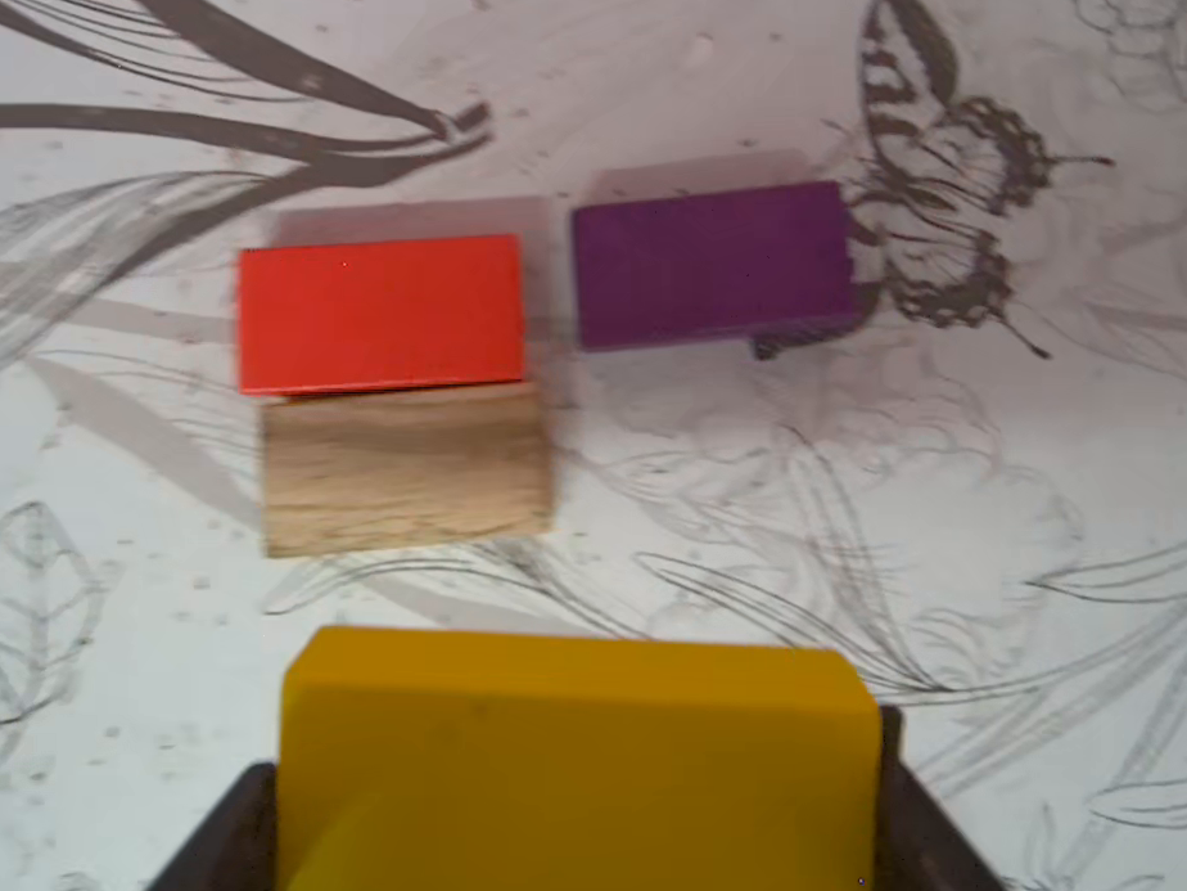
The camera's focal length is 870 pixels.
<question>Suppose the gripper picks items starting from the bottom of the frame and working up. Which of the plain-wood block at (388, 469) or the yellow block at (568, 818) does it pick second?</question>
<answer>the plain-wood block</answer>
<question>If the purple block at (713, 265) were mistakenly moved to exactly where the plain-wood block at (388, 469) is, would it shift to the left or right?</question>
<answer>left</answer>
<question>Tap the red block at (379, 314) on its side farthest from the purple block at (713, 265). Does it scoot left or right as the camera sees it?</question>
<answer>right</answer>
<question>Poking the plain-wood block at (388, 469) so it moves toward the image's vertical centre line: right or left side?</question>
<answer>left</answer>
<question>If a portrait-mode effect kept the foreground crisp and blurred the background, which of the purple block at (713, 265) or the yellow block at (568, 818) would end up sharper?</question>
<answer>the yellow block</answer>
